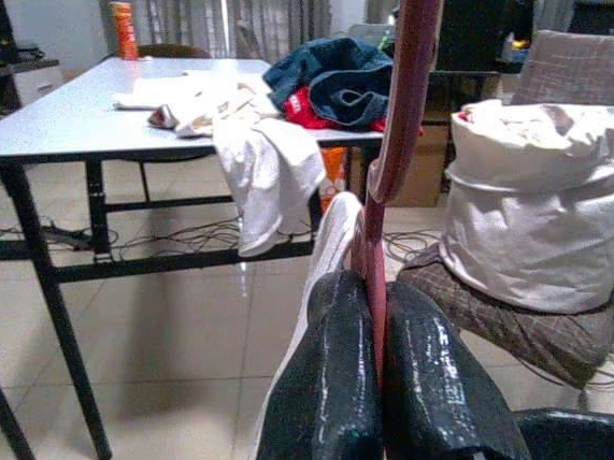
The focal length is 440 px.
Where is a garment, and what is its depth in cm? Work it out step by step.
Location: (346, 74)
Edges: (319, 115), (338, 38)
Span in the image = √((338 − 319)² + (115 − 38)²) = 79 px
True span ≈ 14.9 cm
Distance = focal length × true span / span in the image = 440 × 14.9 / 79 = 83.0 cm
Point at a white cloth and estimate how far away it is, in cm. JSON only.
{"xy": [552, 193], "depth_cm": 73.2}
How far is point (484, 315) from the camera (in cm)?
83.0
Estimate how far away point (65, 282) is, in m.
0.773
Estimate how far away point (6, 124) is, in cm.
77.2
